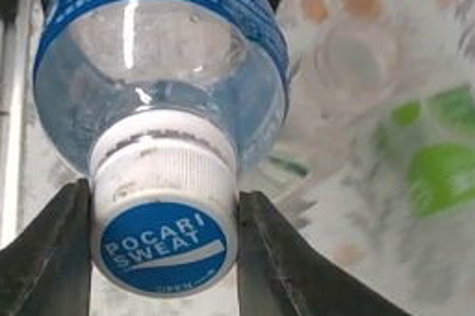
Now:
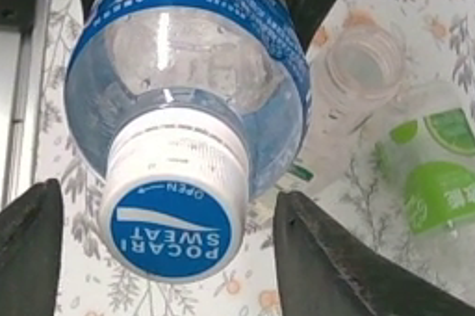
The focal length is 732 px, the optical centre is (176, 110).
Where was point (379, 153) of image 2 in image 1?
[382, 132]
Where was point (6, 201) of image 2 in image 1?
out of view
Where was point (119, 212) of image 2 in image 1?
moved
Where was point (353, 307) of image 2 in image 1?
on the gripper
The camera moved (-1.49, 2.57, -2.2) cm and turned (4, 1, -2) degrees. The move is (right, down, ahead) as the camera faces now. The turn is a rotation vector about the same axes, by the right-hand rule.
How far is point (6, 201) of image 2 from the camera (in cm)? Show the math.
Same point in image 1: out of view, so can't triangulate
Estimated depth ~ 49.4 cm
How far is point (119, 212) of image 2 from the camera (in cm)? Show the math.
Same point in image 1: it moved, so can't triangulate
Estimated depth ~ 14.2 cm
